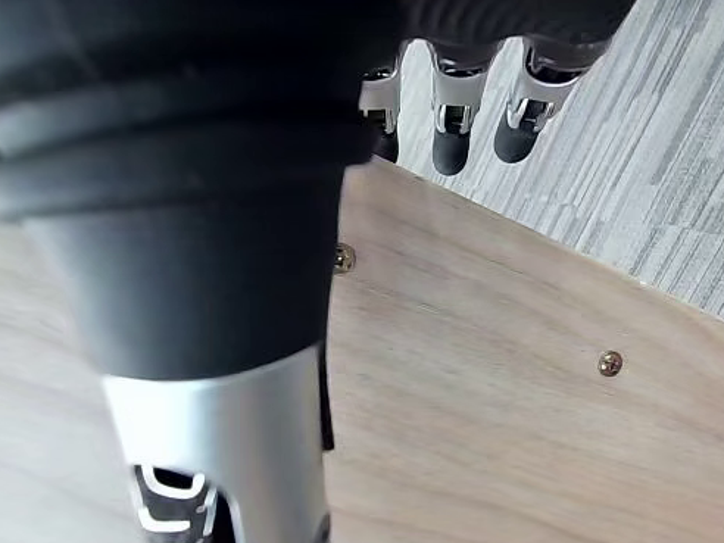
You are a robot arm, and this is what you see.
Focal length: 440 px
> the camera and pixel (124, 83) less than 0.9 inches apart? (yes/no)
No
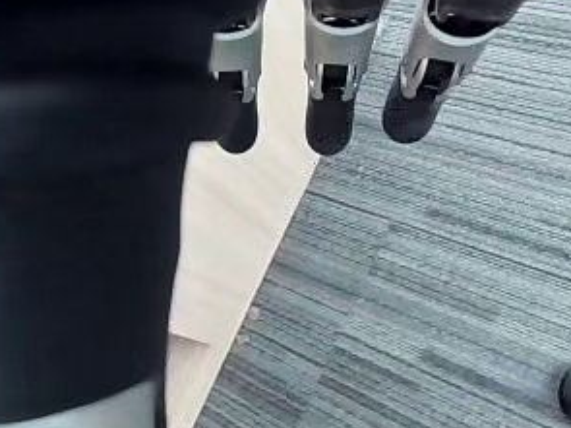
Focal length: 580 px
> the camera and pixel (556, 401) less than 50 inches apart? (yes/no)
Yes
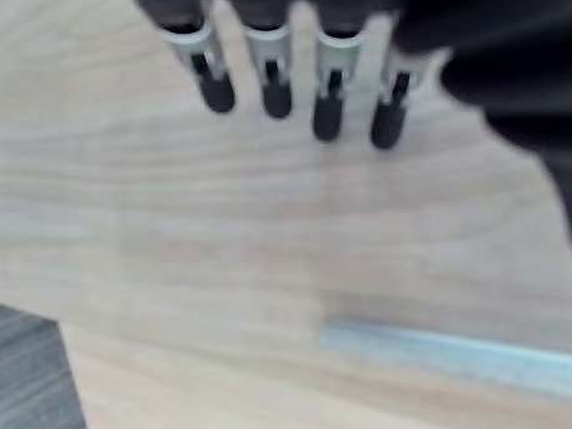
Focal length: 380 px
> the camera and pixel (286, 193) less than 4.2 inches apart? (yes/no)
No
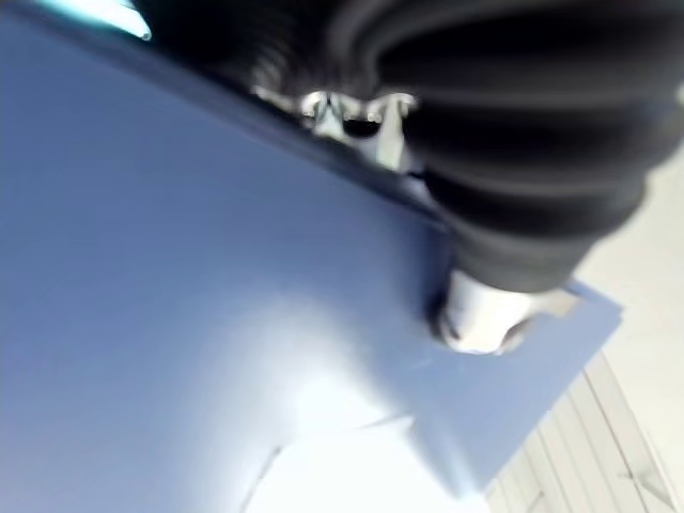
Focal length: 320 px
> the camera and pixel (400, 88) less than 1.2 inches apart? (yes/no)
No
